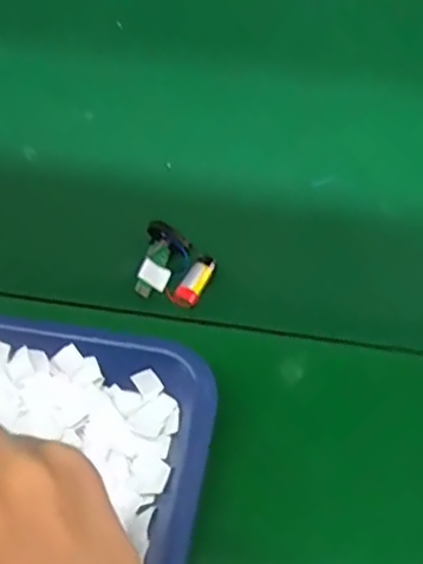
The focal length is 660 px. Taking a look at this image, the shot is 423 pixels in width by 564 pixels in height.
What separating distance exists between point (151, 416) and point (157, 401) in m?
0.011

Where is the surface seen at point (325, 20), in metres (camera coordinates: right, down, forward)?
(0.130, -0.296, 0.774)

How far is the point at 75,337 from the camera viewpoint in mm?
399

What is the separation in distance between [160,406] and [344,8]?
54.4 cm

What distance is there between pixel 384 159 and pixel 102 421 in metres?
0.614

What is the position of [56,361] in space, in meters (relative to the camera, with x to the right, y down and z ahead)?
(-0.094, 0.048, 0.395)

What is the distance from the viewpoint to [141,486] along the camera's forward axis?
362mm

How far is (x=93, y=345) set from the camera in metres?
0.396

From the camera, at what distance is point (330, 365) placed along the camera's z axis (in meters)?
0.414

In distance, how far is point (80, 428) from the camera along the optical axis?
38.1 centimetres

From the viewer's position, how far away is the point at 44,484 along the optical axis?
0.586 feet

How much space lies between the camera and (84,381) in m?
0.389

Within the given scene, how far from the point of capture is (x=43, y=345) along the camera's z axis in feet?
1.308

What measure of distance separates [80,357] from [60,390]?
0.023 m

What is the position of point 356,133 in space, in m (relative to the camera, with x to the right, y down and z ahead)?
(0.186, -0.189, 0.861)

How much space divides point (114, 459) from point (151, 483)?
0.027 m

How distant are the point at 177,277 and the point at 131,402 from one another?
106mm

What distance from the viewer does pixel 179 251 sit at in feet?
1.540
